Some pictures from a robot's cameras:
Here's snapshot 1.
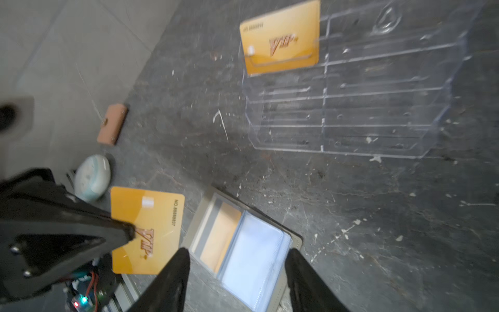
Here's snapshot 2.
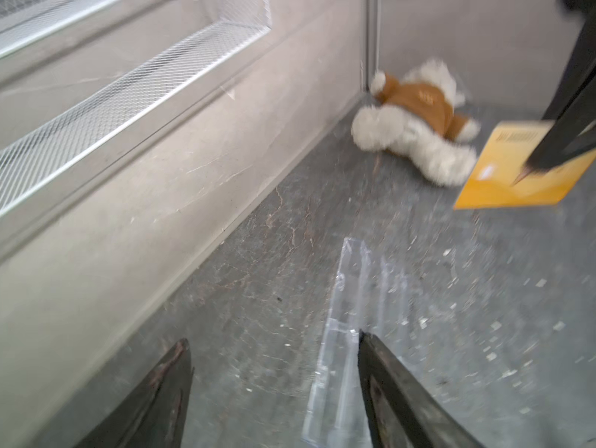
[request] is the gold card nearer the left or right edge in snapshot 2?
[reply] Right.
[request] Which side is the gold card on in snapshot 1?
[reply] Left.
